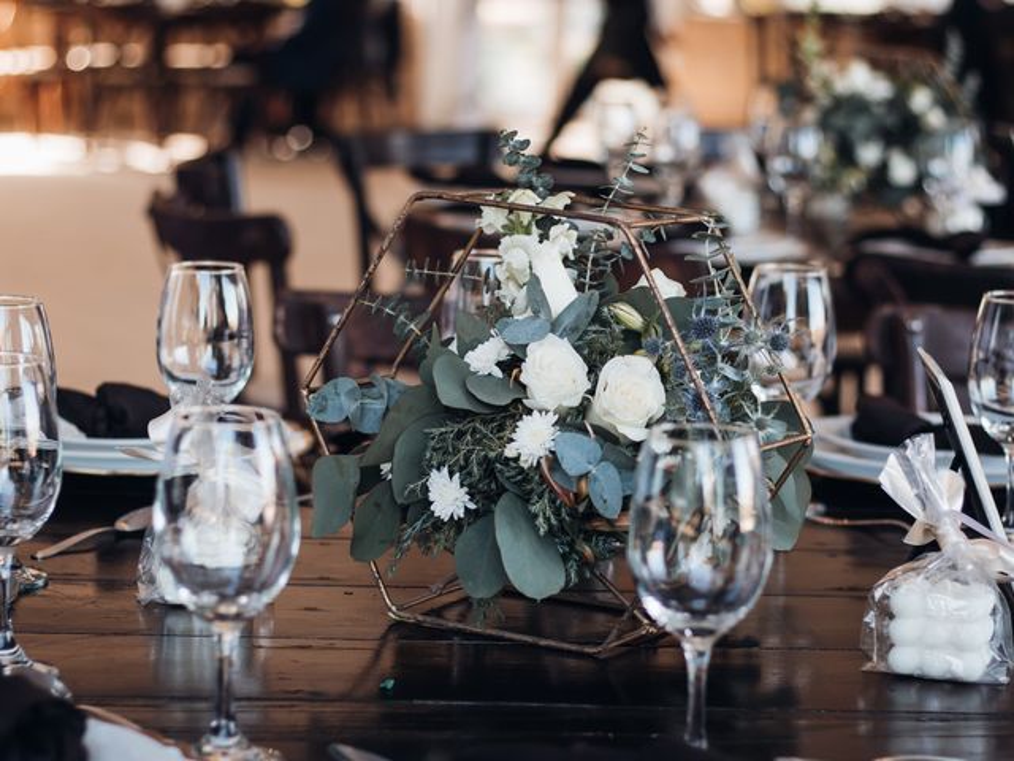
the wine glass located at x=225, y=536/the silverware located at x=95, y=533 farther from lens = silverware
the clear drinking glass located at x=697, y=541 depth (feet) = 5
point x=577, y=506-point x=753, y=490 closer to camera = point x=753, y=490
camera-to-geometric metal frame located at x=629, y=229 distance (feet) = 5
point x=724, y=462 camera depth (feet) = 5
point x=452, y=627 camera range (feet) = 6
